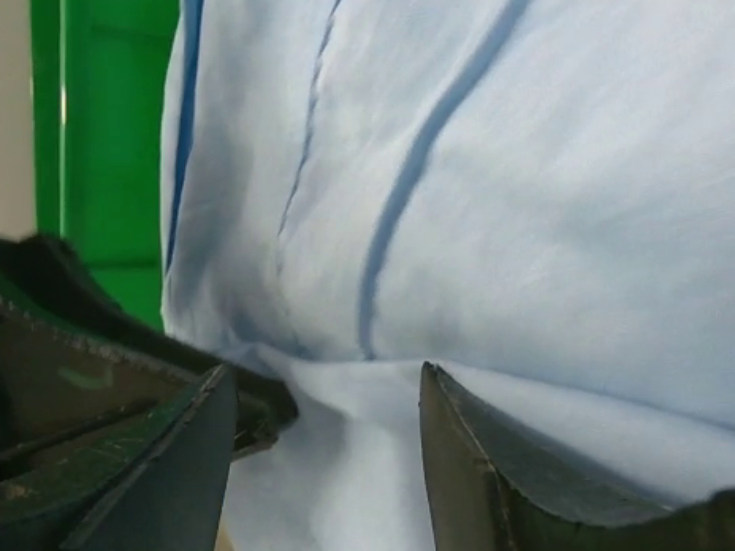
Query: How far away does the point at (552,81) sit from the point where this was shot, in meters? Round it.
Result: around 0.12 m
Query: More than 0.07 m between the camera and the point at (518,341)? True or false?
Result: true
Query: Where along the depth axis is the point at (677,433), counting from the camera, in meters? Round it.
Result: around 0.10 m
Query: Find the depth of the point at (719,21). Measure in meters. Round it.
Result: around 0.09 m
